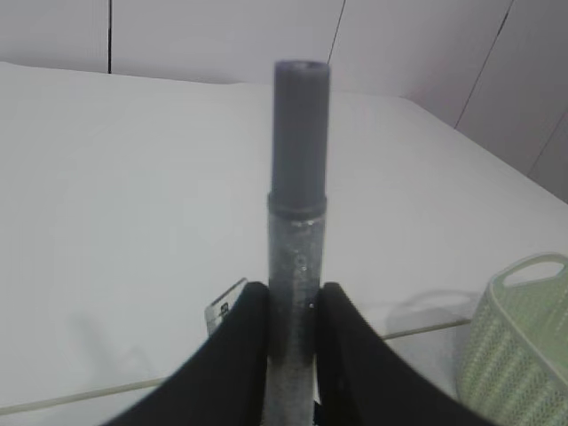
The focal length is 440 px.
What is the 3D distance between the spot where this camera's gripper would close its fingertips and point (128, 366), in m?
0.20

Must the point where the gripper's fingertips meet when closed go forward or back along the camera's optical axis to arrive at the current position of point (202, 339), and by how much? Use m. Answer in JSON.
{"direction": "forward", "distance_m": 0.190}

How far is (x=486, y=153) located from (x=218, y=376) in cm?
77.9

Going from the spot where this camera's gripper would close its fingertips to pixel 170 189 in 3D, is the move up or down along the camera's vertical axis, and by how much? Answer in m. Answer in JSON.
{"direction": "up", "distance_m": 0.041}

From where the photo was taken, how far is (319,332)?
0.345ft

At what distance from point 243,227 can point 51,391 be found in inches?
8.51

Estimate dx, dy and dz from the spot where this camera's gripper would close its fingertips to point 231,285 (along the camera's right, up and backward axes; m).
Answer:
(-0.046, -0.040, -0.240)

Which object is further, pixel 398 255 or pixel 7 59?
pixel 7 59

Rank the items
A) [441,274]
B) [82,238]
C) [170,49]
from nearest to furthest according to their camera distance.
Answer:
[82,238], [441,274], [170,49]

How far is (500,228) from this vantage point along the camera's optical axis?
0.54 m

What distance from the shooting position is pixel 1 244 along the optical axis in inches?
13.56

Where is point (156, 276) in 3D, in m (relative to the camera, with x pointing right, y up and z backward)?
(-0.103, -0.062, -0.351)

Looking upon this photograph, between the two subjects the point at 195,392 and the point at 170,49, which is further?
the point at 170,49

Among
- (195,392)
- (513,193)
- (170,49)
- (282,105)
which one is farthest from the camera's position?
(170,49)

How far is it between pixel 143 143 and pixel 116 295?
252mm

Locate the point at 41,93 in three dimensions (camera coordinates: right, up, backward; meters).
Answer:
(-0.323, 0.139, -0.585)

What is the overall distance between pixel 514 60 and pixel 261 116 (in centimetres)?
61.3

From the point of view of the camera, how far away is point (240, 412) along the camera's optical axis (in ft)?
0.21

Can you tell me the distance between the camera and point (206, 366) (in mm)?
78

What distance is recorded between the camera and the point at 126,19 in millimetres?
674

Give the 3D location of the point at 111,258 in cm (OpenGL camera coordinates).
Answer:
(-14.1, -4.9, -35.7)

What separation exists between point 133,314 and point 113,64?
1.709 feet

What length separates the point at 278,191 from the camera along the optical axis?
0.10 m

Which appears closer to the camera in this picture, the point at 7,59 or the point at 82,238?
the point at 82,238

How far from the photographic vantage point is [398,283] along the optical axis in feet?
1.34

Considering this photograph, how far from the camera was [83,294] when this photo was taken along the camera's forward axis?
32.1 cm

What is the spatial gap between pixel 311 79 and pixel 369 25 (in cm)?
79.3
